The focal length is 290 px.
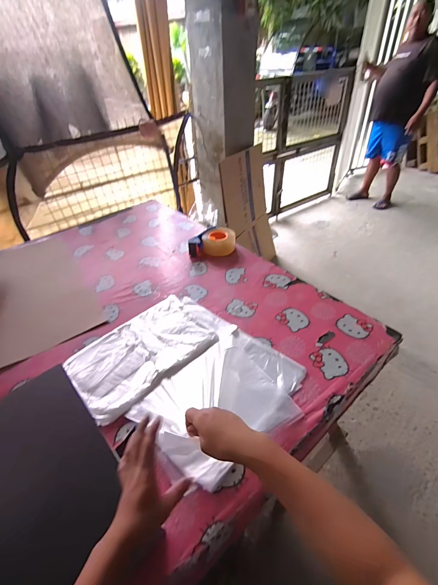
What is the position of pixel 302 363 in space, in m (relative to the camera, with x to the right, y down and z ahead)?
(0.192, 0.162, 0.658)

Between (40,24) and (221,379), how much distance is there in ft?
6.338

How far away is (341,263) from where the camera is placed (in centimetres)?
242.3

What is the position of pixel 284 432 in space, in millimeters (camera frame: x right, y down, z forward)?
(122, 260, 533)

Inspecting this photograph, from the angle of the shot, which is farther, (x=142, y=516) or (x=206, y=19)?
(x=206, y=19)

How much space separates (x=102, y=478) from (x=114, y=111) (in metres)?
1.967

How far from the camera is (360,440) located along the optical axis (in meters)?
1.338

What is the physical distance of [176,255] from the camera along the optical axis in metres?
1.035

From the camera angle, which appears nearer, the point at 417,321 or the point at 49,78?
the point at 49,78

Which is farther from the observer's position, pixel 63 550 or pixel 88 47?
pixel 88 47

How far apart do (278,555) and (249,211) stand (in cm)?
190.0

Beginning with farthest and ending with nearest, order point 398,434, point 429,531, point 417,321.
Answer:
point 417,321
point 398,434
point 429,531

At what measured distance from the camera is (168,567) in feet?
1.324

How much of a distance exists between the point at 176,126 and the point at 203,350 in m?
1.778

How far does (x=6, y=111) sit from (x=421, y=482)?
2.585m

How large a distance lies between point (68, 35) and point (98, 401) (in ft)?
6.280

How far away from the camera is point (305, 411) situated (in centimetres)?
56.5

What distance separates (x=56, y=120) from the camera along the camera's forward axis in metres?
1.643

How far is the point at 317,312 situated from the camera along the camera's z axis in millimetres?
776

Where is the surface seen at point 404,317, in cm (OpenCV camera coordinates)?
(132.6, 18.1, 205.1)

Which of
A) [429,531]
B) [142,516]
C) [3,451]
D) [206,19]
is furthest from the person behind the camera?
[206,19]

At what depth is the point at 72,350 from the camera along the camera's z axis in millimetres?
727

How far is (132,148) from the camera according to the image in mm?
1827
